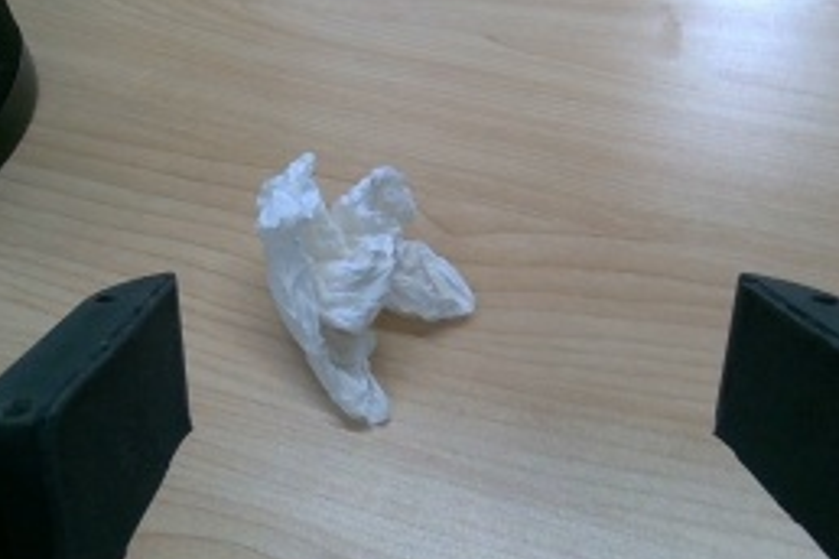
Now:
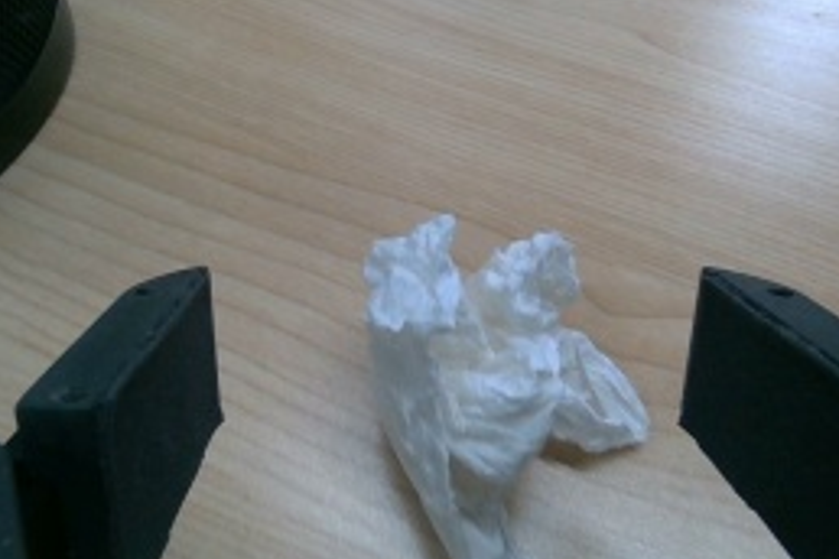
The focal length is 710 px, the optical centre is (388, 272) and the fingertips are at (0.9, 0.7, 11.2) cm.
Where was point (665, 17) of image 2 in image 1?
[506, 21]
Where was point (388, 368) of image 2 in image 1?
[271, 260]
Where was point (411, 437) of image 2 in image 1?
[293, 305]
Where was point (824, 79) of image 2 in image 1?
[622, 55]
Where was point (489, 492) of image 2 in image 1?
[351, 344]
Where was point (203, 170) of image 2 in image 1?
[144, 167]
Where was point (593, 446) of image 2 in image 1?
[430, 316]
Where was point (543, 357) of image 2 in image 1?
[379, 244]
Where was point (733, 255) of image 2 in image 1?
[550, 185]
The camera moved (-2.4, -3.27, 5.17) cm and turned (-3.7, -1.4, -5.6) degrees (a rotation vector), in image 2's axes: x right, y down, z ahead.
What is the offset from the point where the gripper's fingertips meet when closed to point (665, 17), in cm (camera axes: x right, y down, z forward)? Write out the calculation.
Match in image 1: (506, 21)
Lens distortion: small
Without the rotation = (506, 21) rotated by (3.7, 1.4, 5.6) degrees = (554, -19)
Shift in x = 554 - 665 = -111 px
Pixels from centre = 554 - 388 = 166 px
Depth = (focal length · move right - pixels from centre · move ahead) / shift = (710 · (-2.4) - 166 · 5.17) / (-111) = (-1704 - 858.22) / (-111) = -2562.22 / (-111) = 23.1 cm
Right of the camera = (x - centre x) · depth / focal length = (665 - 388) · 23.1 / 710 = 9.0 cm
Down from the camera = (y - centre y) · depth / focal length = (17 - 272) · 23.1 / 710 = -8.3 cm
Offset = (right, down, depth) - fingertips = (9.0, -8.3, 23.1) - (0.9, 0.7, 11.2) = (8.1, -9.0, 11.9) cm
Would the fingertips close on that exact spot? no
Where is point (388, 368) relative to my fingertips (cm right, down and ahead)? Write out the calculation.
Match in image 1: (271, 260)
Lens distortion: small
Without the rotation = (271, 260) rotated by (3.7, 1.4, 5.6) degrees = (292, 204)
Shift in y = 204 - 368 = -164 px
Pixels from centre = 204 - 272 = -68 px
Depth = (focal length · move down - pixels from centre · move ahead) / shift = (710 · (-3.27) - (-68) · 5.17) / (-164) = (-2321.7 - (-351.56)) / (-164) = -1970.14 / (-164) = 12.0 cm
Right of the camera = (x - centre x) · depth / focal length = (388 - 388) · 12.0 / 710 = 0.0 cm
Down from the camera = (y - centre y) · depth / focal length = (368 - 272) · 12.0 / 710 = 1.6 cm
Offset = (right, down, depth) - fingertips = (0.0, 1.6, 12.0) - (0.9, 0.7, 11.2) = (-0.9, 0.9, 0.8) cm
Would the fingertips close on that exact spot? maybe
